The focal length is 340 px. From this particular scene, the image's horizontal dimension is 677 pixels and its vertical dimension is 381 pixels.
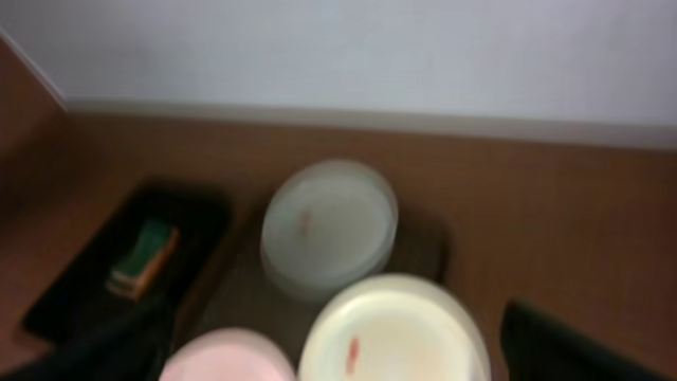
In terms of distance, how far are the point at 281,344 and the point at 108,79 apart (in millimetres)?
786

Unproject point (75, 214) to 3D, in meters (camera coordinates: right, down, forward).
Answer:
(-0.477, 0.046, 0.625)

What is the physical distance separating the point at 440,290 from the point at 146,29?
70.5 cm

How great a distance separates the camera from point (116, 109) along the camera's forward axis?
841 millimetres

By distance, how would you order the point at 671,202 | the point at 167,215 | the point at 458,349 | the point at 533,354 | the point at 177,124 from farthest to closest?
the point at 177,124 → the point at 167,215 → the point at 671,202 → the point at 458,349 → the point at 533,354

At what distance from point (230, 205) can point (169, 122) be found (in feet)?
1.074

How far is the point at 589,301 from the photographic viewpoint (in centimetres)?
36.9

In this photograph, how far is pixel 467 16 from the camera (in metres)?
0.468

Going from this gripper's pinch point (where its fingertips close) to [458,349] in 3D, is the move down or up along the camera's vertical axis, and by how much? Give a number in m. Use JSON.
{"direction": "down", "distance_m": 0.134}

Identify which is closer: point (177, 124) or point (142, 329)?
point (142, 329)

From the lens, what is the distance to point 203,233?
0.524 meters

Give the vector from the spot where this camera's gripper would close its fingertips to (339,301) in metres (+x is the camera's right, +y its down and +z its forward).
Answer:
(0.004, 0.096, 0.306)

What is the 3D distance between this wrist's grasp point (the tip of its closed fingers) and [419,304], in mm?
322

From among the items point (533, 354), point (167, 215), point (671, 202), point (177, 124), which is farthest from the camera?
point (177, 124)

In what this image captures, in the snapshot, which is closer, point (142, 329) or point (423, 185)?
point (142, 329)

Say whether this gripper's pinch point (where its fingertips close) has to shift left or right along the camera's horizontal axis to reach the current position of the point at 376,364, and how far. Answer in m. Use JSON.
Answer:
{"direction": "right", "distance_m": 0.044}

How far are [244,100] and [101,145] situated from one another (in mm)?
338

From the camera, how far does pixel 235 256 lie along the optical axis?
19.43 inches

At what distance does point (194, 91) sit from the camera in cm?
76.3

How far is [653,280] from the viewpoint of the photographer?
0.370 meters

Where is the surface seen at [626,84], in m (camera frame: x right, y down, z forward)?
(0.404, -0.146, 0.471)

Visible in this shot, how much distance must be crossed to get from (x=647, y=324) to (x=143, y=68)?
93.8cm

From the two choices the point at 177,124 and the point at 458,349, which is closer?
the point at 458,349

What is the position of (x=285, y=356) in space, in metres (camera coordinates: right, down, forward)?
(-0.057, 0.191, 0.390)

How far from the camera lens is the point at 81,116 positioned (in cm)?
85.4

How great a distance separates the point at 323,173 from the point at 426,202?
0.166 m

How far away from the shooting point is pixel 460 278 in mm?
411
